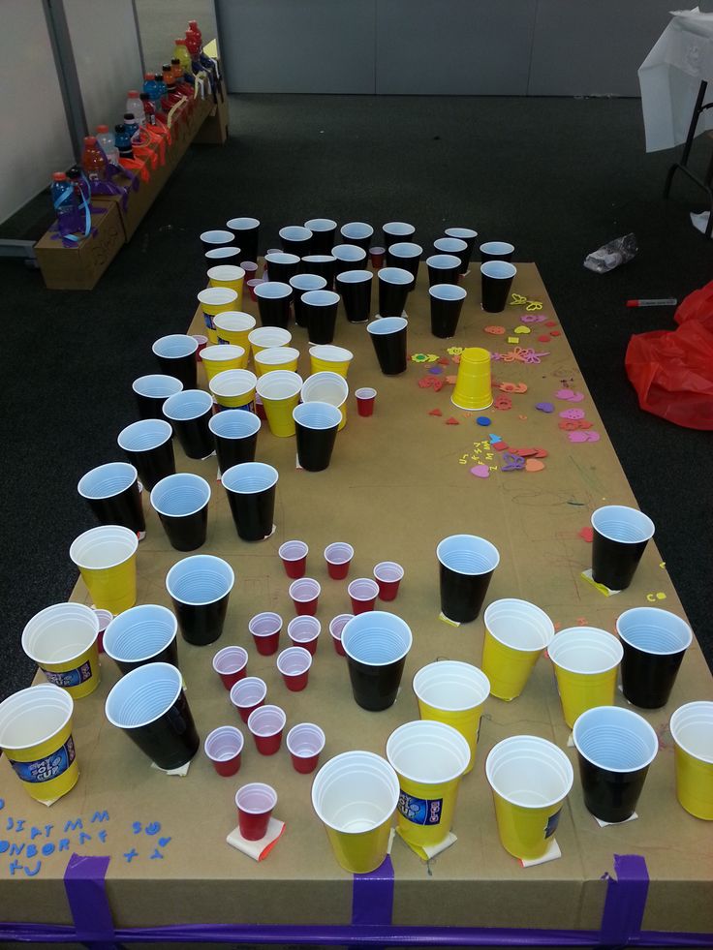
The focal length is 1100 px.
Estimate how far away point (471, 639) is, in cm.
121.7
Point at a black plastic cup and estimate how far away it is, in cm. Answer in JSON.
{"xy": [613, 759], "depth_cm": 107.5}
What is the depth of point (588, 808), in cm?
105.1
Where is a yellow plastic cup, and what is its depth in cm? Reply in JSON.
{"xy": [426, 780], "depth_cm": 97.3}
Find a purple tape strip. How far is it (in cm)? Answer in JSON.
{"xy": [625, 901], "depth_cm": 101.7}
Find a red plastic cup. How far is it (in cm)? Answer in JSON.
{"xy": [255, 810], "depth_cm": 103.3}
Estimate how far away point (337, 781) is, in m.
1.03
